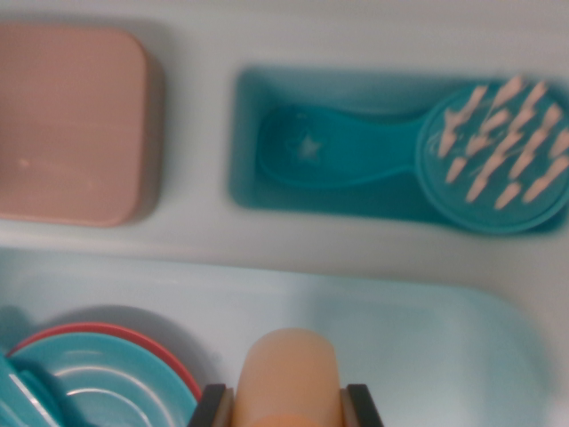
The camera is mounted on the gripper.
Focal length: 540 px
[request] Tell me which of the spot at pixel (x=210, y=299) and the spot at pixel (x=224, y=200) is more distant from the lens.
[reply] the spot at pixel (x=210, y=299)
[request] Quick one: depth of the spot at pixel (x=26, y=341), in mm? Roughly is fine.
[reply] 207 mm
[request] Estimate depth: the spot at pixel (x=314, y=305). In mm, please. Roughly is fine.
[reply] 211 mm
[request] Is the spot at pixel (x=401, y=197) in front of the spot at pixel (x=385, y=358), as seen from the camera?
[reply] yes
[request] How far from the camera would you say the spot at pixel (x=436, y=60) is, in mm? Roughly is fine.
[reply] 147 mm
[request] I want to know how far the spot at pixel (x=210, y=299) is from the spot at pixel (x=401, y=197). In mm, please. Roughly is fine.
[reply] 93 mm
